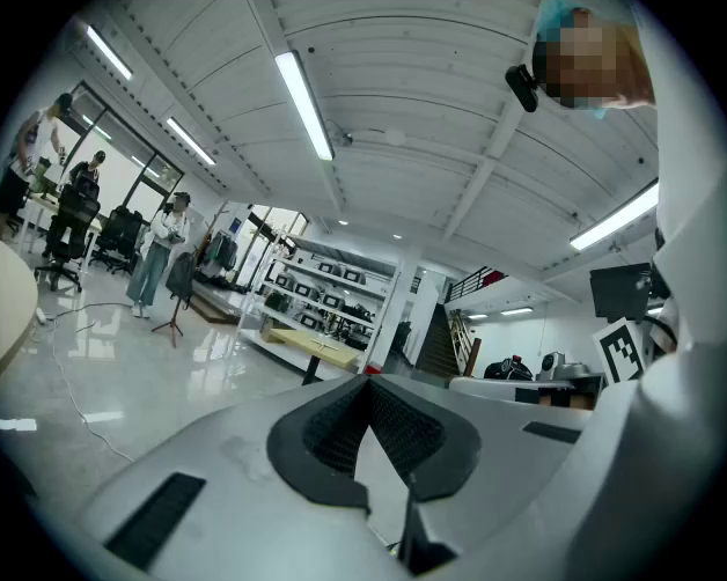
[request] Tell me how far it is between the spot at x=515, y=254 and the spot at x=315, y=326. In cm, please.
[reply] 362 centimeters
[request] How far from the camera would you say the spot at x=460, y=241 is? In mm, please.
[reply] 2807 millimeters
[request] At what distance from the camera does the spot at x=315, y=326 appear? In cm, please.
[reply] 246 centimeters
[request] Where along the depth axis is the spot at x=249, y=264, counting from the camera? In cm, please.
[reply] 582 centimeters
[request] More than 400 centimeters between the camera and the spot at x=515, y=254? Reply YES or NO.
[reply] NO
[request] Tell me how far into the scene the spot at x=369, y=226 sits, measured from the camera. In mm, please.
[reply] 3152 millimeters
